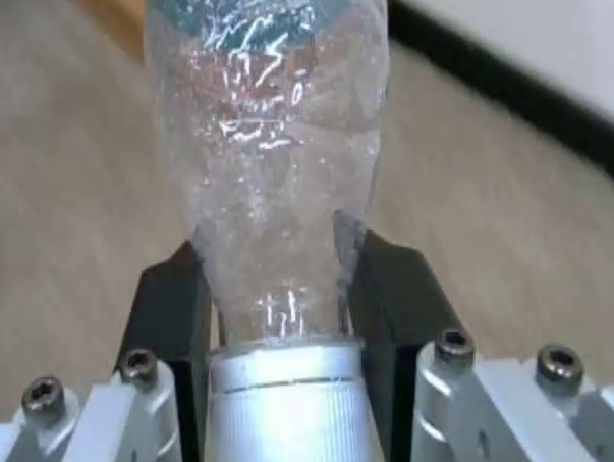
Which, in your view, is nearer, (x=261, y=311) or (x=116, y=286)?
(x=261, y=311)

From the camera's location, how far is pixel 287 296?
0.107 m

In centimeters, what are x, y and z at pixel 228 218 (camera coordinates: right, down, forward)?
(-1.7, -0.2, 10.6)

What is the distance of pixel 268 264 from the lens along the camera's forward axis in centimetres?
10.7

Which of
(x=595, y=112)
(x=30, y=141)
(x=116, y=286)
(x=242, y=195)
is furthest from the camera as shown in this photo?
(x=595, y=112)

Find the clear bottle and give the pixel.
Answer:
[266, 94]

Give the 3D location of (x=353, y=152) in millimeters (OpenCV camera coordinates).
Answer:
(10, -13, 111)

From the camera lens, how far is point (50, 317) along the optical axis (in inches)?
14.75

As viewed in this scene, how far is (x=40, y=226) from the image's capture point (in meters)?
0.423

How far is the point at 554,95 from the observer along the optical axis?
588 mm

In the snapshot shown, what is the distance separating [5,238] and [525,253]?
0.468 m

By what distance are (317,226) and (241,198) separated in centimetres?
1.7

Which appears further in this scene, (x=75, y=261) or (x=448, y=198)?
(x=448, y=198)

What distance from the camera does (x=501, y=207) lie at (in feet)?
1.717

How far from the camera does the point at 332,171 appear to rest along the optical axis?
108 millimetres

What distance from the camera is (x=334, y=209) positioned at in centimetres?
10.9

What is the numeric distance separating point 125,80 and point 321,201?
1.687 ft

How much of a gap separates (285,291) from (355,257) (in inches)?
0.71
